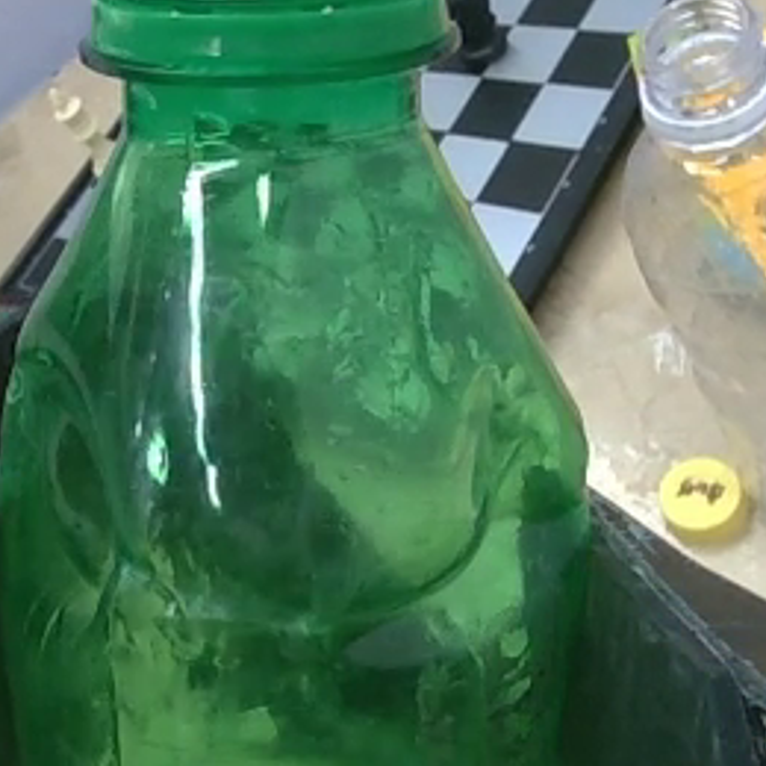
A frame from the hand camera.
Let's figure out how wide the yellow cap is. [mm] 29
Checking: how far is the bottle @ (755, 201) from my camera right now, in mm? 270
